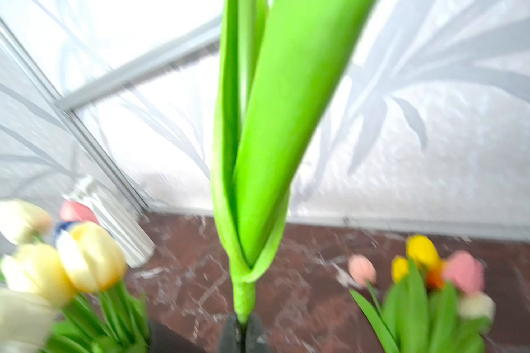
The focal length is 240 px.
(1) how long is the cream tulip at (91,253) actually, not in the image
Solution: Around 4.6 cm.
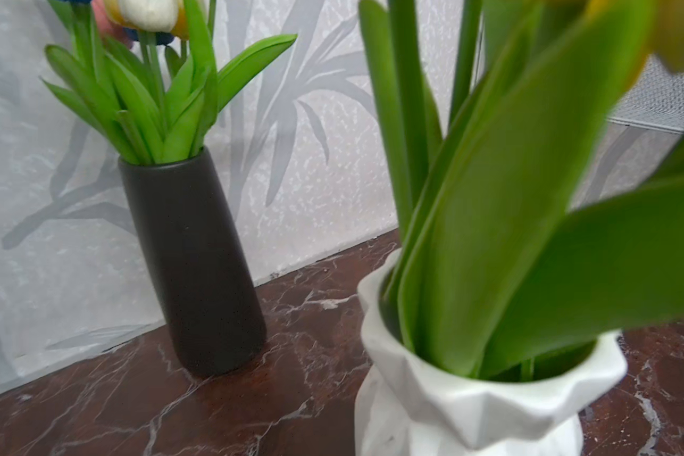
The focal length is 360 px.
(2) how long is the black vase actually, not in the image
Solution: Around 20.4 cm.
